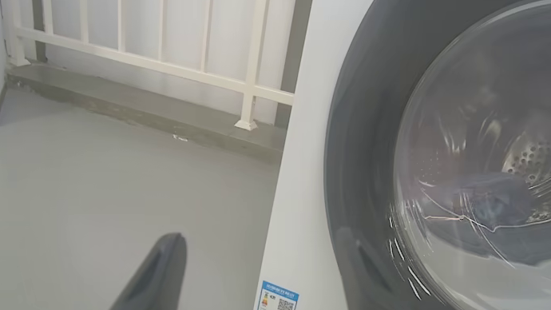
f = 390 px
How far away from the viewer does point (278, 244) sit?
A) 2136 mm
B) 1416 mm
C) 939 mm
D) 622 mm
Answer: D
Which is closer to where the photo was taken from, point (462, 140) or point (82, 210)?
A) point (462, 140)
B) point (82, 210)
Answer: A
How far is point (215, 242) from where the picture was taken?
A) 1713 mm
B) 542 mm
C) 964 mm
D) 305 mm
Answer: C
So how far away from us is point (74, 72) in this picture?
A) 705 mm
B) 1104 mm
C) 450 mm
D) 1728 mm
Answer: D
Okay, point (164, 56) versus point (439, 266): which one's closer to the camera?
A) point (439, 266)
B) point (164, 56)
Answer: A
